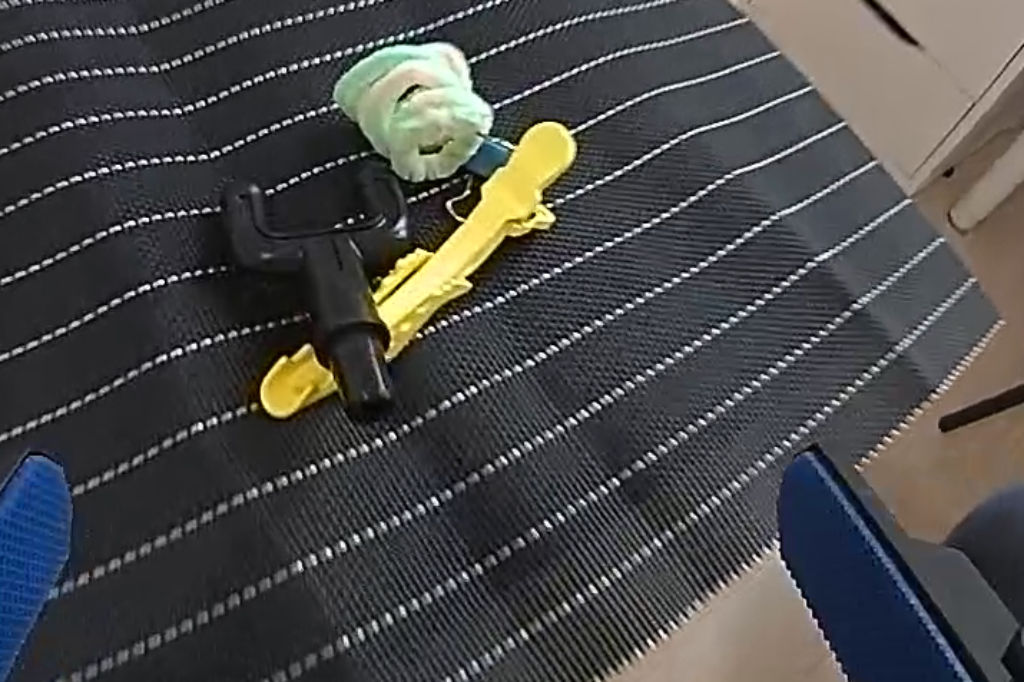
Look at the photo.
If the hand sits mid-frame, which side of it, right or left, has more room to spare because of the black toy gun?
right
Reading the photo right to left like a line of Arabic text, do you come to the black toy gun after or before the photo's centre?
after
